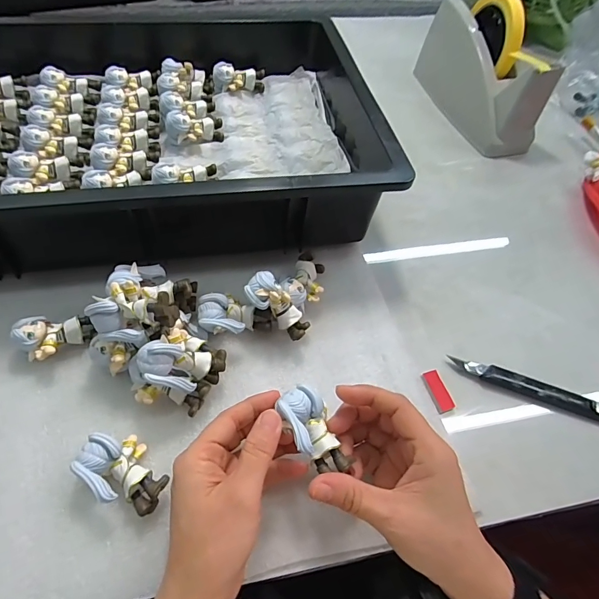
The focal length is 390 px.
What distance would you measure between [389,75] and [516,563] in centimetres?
62.9

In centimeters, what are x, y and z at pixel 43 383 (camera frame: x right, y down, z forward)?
(-20.3, 6.7, 29.6)

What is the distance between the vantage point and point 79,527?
24.5 cm

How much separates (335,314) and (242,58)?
36.3cm

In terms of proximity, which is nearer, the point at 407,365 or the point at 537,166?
the point at 407,365

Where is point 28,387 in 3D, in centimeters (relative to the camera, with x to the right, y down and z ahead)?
(-21.3, 6.9, 29.3)

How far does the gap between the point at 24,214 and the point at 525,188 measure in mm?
526

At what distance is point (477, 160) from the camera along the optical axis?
1.689ft

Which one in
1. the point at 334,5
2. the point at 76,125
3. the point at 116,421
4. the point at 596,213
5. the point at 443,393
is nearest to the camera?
the point at 116,421

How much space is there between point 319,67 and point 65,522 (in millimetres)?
549

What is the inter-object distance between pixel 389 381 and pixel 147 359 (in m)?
0.195

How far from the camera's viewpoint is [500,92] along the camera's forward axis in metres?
0.495

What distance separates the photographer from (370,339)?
1.145 ft

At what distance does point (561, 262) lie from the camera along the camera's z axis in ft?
1.380

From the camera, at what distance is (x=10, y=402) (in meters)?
0.284

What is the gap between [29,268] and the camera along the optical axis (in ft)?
1.212

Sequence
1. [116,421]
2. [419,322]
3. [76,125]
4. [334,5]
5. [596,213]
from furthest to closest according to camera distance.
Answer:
[334,5] > [596,213] > [76,125] > [419,322] > [116,421]

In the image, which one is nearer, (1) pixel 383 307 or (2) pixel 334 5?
(1) pixel 383 307

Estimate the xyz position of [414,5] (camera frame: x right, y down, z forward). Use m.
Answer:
(0.209, -0.537, 0.749)

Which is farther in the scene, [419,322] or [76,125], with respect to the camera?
[76,125]

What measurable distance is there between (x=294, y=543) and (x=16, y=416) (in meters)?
0.224

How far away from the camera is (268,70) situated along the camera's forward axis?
0.528 m

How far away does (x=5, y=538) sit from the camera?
0.777 ft
